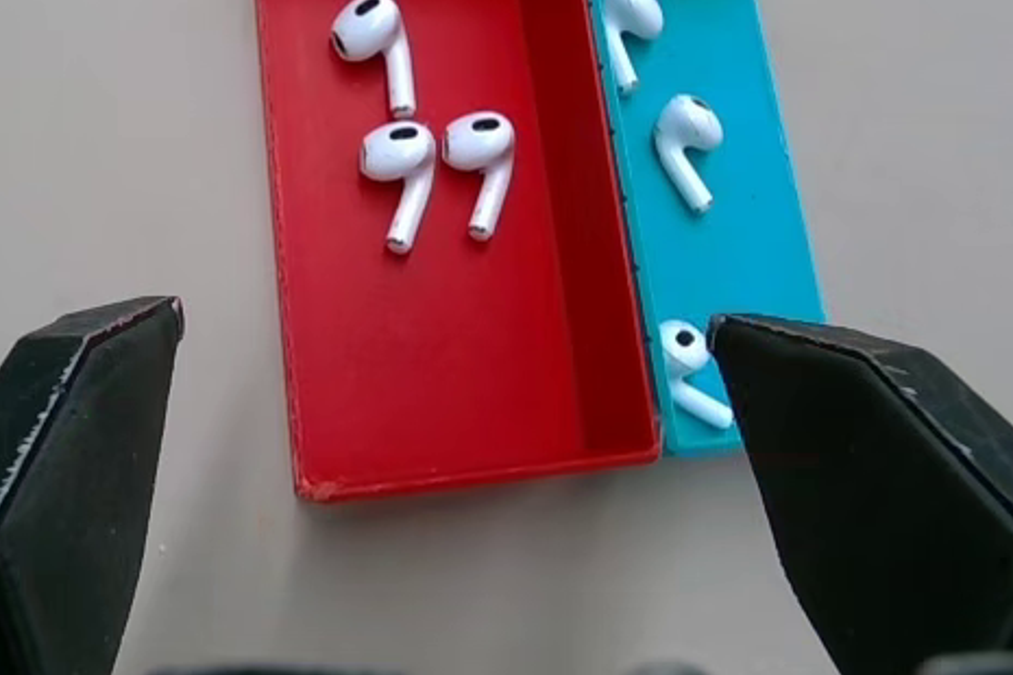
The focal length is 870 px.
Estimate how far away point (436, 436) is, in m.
0.195
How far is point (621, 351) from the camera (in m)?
0.191
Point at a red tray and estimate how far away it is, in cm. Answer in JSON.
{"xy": [456, 364], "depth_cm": 20.0}
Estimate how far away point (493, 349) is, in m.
0.204
